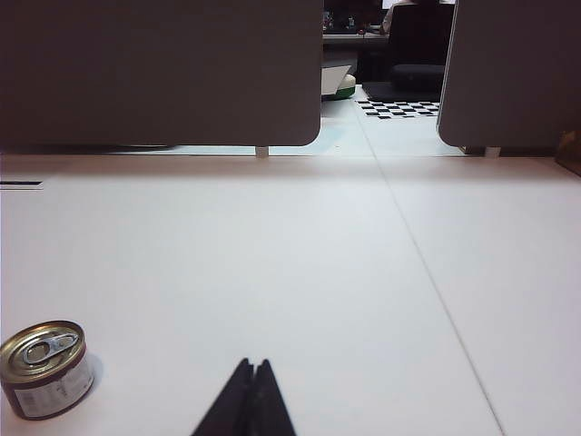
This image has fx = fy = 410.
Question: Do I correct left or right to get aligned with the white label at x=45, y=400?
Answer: left

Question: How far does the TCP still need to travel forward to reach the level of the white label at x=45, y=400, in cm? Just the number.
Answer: 9.6

